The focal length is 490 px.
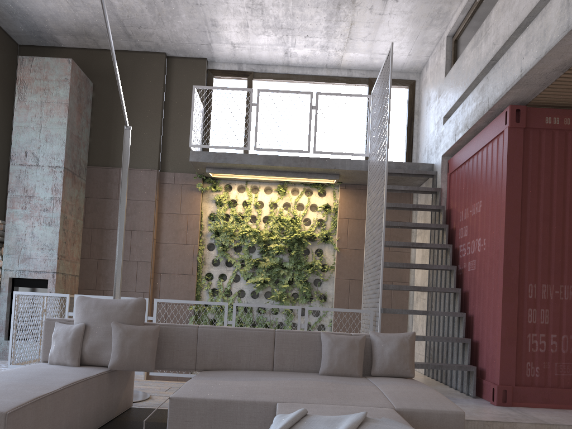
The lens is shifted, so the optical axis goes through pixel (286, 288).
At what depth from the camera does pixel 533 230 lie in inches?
199

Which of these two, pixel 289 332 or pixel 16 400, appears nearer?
pixel 16 400

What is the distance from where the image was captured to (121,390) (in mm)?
3916

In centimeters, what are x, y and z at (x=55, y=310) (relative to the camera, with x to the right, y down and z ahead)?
(-335, 33, 710)

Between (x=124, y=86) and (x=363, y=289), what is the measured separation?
17.0 feet

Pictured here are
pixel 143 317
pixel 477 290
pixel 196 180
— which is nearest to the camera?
pixel 143 317

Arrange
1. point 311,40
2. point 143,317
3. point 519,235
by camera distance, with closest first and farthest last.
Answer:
point 143,317 < point 519,235 < point 311,40

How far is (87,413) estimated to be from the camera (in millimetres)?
3255

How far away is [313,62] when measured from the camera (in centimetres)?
825

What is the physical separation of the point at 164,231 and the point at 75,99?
7.80 ft

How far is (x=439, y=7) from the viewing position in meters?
6.60

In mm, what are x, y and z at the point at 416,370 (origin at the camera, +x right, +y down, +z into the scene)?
(2046, 1291, 7683)

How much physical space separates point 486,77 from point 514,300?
2.52 m

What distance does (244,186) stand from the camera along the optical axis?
8.31 m

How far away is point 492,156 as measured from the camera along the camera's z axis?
18.0 ft

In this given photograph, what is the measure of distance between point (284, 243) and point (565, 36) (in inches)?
194

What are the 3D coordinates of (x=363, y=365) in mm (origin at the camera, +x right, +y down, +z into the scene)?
(624, 614, 3920)

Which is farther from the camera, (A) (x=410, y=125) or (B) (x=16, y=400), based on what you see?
(A) (x=410, y=125)

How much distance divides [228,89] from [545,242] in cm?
492

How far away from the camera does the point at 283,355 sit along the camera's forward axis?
3.92m

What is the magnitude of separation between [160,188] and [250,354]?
511 cm

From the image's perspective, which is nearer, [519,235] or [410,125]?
[519,235]

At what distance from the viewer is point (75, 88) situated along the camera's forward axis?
7.48m
